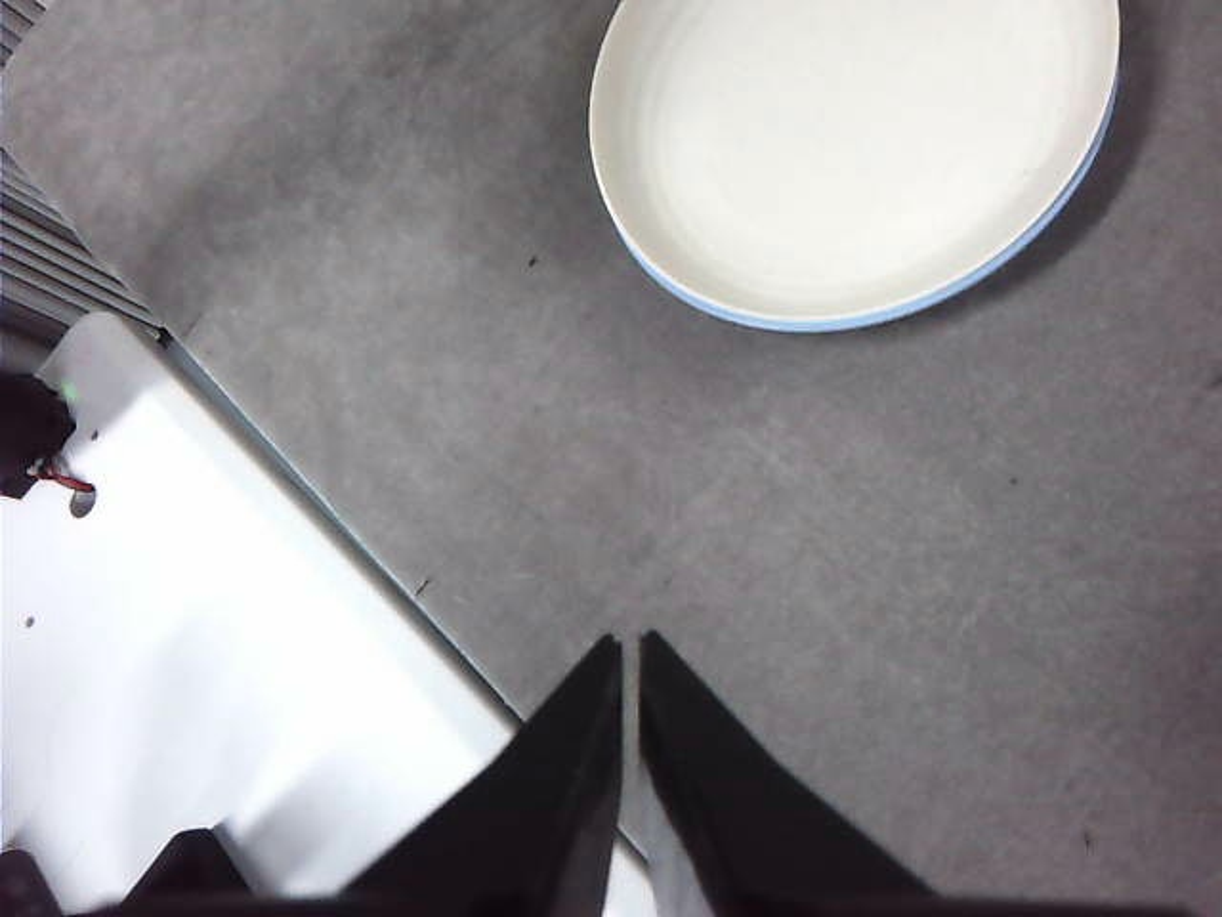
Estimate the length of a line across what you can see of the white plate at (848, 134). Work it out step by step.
Actual size ≈ 19.2 cm
Edge pixels: (592, 166), (1091, 166)
Apparent size = 1091 - 592 = 499 px
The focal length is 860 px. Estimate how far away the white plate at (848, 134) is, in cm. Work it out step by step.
Depth = focal length × actual size / apparent size = 860 × 19.2 / 499 = 33.1 cm
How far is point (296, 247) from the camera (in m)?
0.461
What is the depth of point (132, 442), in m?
0.463
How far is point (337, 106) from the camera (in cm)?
47.9
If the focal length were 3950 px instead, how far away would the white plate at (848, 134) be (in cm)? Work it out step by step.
Depth = focal length × actual size / apparent size = 3950 × 19.2 / 499 = 152.0 cm
